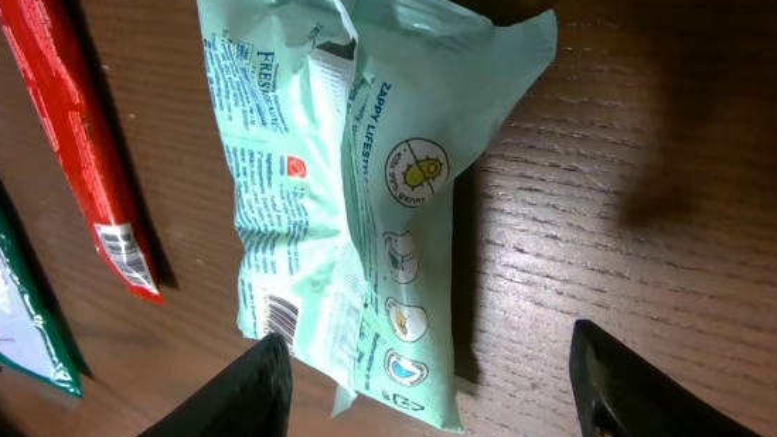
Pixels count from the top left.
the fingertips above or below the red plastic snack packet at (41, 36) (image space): below
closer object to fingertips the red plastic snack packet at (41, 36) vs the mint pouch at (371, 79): mint pouch
